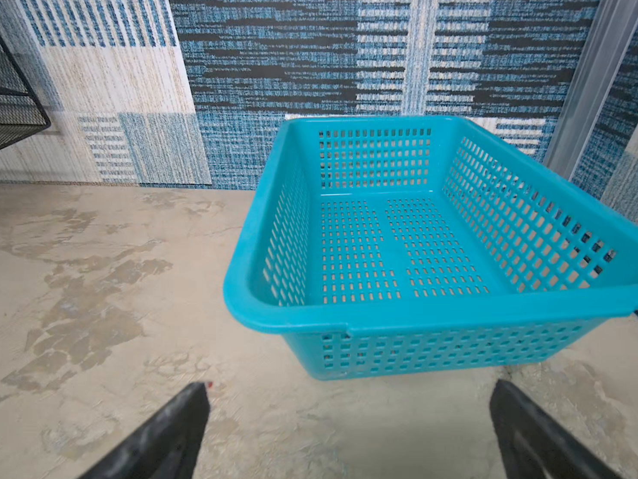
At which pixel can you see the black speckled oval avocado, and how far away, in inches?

Black speckled oval avocado not found.

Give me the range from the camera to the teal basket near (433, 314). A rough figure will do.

About 5 inches.

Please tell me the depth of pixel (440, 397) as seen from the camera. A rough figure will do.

About 8 inches.

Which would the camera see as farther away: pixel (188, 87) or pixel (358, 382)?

Pixel (188, 87).

